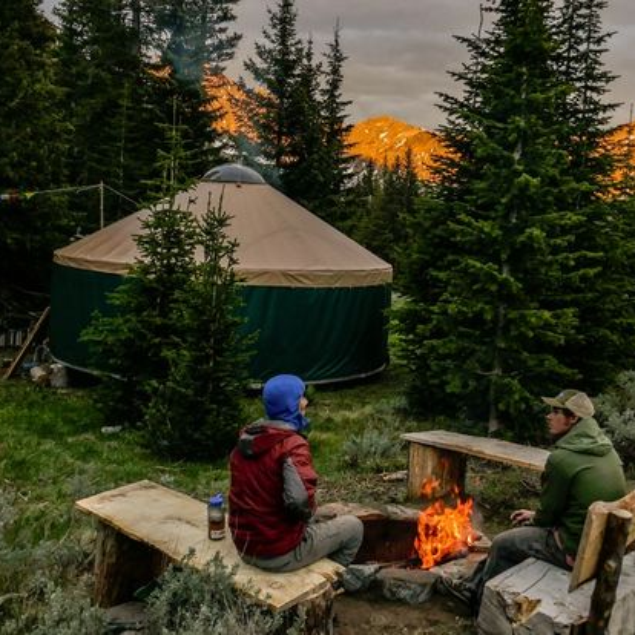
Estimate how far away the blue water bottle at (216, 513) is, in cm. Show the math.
Edges: (216, 492), (216, 540)
Physical size ~ 32.4 cm
Size in the image = 540 - 492 = 48 px
Focal length ~ 630 px
Distance = focal length * physical size / size in the image = 630 * 32.4 / 48 = 425.2 cm
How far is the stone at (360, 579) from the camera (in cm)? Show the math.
Edges: (338, 584), (382, 566)
Physical size ~ 37.4 cm
Size in the image = sqrt((382 - 338)**2 + (584 - 566)**2) = 48 px
Distance = focal length * physical size / size in the image = 630 * 37.4 / 48 = 490.9 cm
